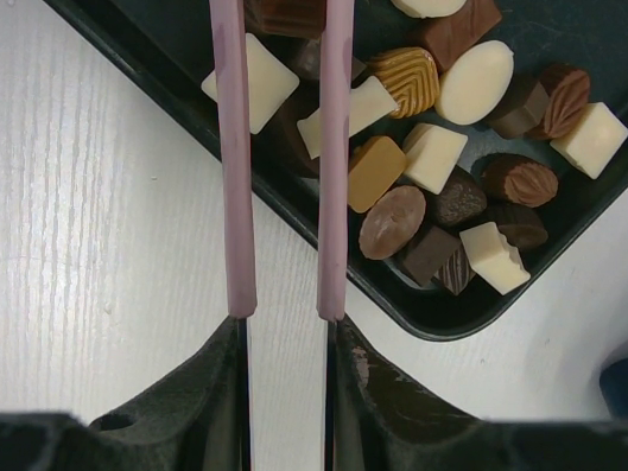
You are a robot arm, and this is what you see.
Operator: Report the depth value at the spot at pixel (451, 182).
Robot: I'd estimate 23.0 centimeters.
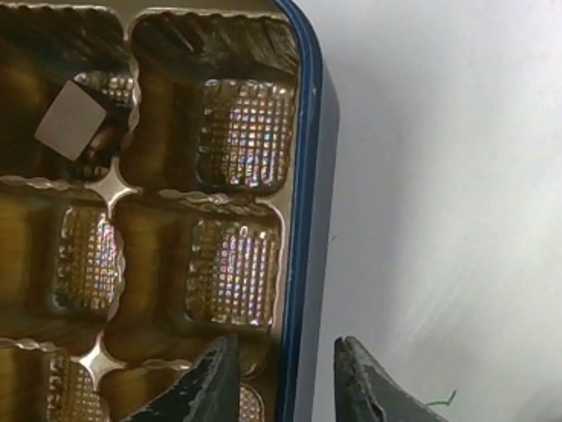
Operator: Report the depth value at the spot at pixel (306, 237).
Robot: I'd estimate 14.4 centimeters.
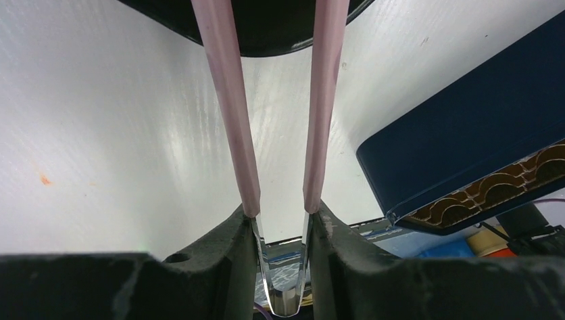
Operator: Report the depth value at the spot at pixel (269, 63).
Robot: I'd estimate 13.1 centimeters.
